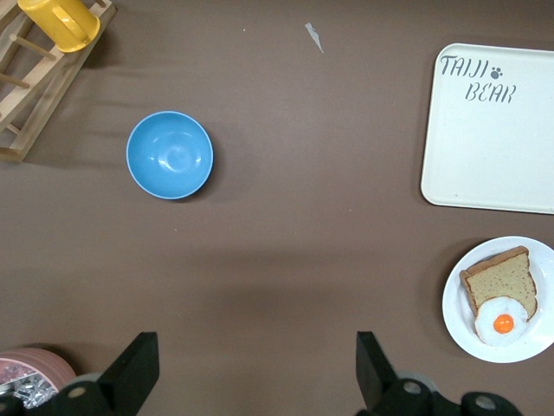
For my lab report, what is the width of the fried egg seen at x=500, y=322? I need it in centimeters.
~8.5 centimeters
